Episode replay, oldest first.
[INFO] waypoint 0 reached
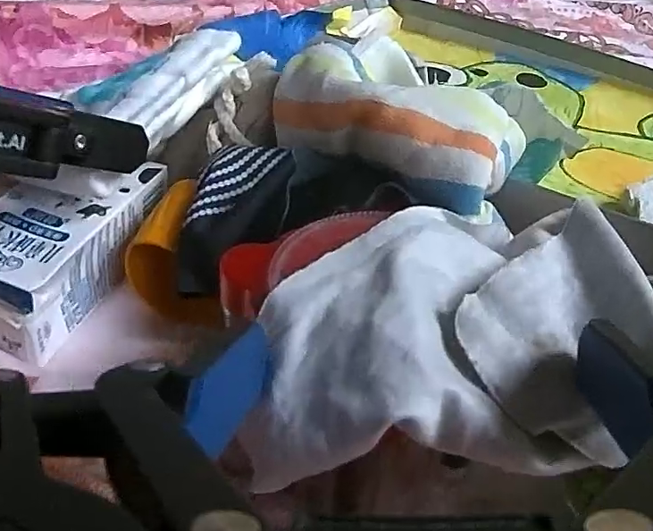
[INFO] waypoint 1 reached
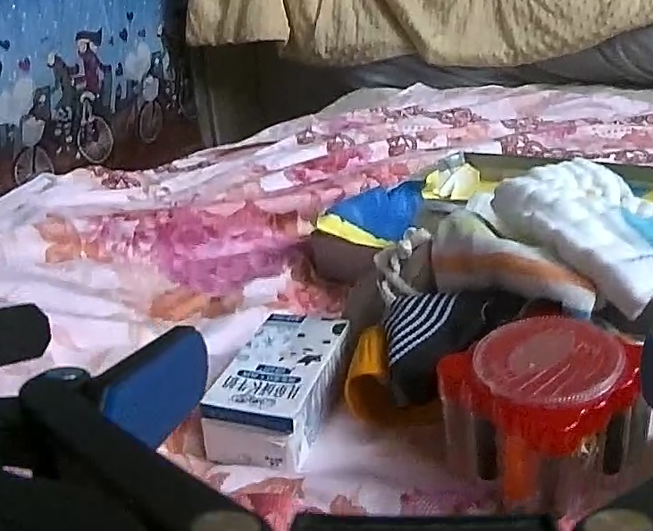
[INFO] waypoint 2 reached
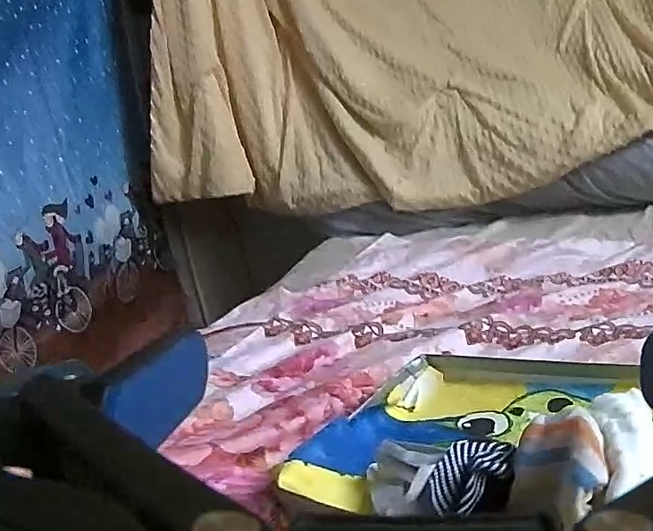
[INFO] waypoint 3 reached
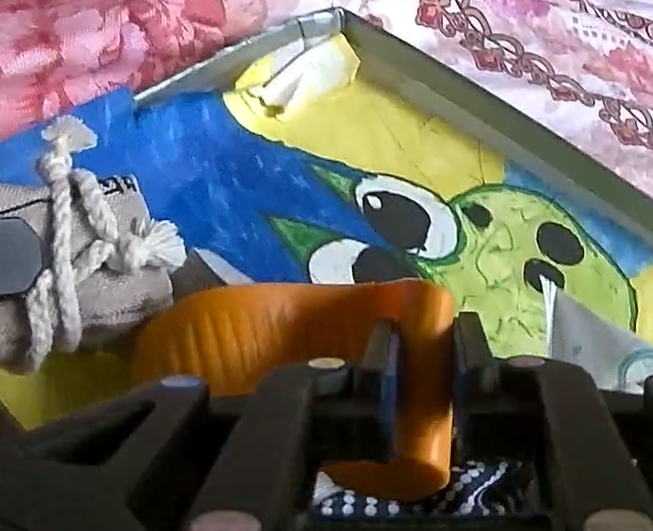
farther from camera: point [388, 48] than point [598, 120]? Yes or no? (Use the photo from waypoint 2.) yes
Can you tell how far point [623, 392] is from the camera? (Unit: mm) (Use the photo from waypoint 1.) approximately 252 millimetres
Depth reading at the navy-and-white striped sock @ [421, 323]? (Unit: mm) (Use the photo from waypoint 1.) approximately 367 millimetres
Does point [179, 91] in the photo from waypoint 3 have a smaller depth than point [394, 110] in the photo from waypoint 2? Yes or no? yes
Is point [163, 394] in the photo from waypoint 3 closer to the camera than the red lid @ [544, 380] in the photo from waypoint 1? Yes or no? yes
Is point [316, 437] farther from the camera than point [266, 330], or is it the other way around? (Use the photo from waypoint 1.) point [266, 330]
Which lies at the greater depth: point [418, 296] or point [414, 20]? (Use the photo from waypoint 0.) point [414, 20]
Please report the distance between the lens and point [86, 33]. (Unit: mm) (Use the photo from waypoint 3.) approximately 316 millimetres
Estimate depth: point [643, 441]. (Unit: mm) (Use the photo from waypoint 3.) approximately 81 millimetres
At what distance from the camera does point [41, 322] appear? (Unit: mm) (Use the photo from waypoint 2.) approximately 1286 millimetres
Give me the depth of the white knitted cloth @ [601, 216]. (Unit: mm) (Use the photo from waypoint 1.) approximately 365 millimetres
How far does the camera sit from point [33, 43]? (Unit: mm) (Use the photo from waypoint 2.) approximately 1334 millimetres
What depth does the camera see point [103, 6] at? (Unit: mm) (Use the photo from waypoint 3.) approximately 339 millimetres
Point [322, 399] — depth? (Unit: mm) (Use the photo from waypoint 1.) approximately 369 millimetres
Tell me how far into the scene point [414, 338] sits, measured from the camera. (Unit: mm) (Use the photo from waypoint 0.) approximately 140 millimetres
